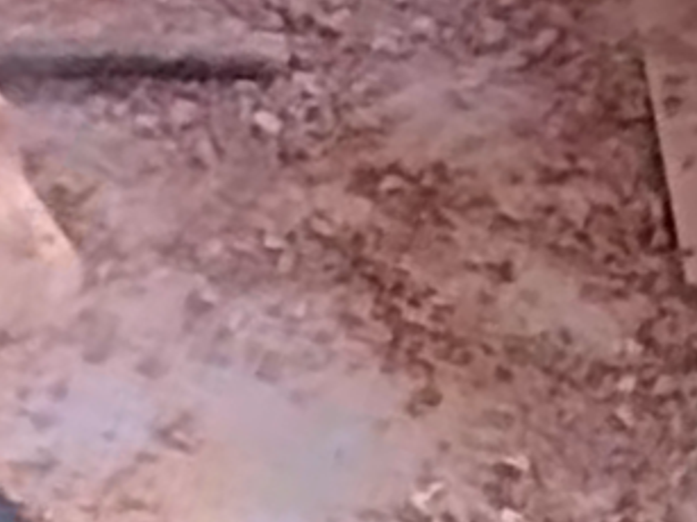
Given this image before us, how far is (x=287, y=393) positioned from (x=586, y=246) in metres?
0.25

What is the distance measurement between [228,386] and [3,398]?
14.8 centimetres

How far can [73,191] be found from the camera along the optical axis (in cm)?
138.1

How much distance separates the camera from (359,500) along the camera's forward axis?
46.43 inches

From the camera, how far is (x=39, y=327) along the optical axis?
1282 mm

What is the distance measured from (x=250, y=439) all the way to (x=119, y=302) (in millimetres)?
156

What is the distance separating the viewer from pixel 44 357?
126.7cm

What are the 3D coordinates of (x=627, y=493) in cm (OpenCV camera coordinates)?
(18.2, 15.2, 116.8)

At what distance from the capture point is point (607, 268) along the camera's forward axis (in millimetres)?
1294

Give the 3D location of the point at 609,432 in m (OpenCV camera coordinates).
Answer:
(0.174, 0.115, 1.200)

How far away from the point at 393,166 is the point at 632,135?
18.6cm

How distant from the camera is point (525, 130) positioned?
140.4cm

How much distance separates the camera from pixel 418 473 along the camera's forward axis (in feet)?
3.91

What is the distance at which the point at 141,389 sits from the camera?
1.25m

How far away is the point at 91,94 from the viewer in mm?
1443

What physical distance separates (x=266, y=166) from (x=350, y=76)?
0.12 metres

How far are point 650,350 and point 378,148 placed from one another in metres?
0.28

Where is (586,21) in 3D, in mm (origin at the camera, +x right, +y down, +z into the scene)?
(195, -196, 1477)
